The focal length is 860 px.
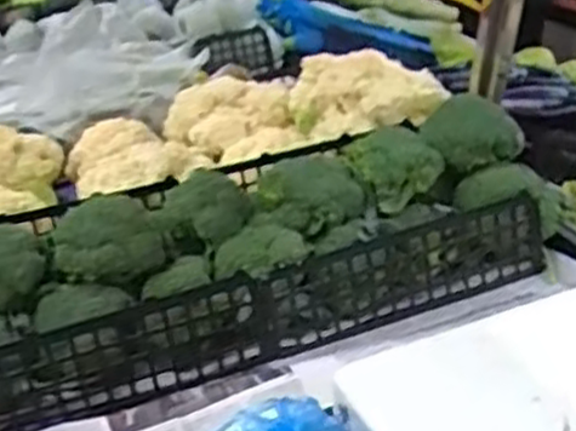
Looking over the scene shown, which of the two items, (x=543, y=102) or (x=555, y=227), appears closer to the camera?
(x=555, y=227)

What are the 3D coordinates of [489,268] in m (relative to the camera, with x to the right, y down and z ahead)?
(0.257, 0.067, 1.106)

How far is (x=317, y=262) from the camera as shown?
100.2 centimetres

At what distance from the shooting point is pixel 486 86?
130.9 centimetres

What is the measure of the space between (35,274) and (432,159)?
513 mm

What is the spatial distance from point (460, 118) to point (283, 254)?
0.339 meters

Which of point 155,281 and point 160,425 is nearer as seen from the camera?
point 160,425

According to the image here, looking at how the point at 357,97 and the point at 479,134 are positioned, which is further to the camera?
the point at 357,97

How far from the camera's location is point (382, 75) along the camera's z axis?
140.5cm

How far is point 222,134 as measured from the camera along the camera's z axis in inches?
56.66

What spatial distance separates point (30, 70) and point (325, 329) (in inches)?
42.43

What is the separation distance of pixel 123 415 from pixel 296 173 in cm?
35.3

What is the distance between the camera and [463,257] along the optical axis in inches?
42.64

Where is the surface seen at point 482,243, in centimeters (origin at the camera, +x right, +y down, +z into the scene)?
(24.1, 3.5, 107.6)

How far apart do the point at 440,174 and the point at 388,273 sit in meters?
0.192

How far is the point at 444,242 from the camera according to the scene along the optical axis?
1.067 metres

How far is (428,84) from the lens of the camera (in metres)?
1.398

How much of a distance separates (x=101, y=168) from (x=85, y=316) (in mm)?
400

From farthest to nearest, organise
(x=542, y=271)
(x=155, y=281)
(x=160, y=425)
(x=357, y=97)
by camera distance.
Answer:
(x=357, y=97), (x=542, y=271), (x=155, y=281), (x=160, y=425)

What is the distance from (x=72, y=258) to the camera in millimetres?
985

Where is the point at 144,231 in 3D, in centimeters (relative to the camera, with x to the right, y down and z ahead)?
(-16.8, 1.9, 101.4)

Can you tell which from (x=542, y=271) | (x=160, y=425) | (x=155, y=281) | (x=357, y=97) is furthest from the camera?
(x=357, y=97)

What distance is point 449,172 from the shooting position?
117.2 centimetres
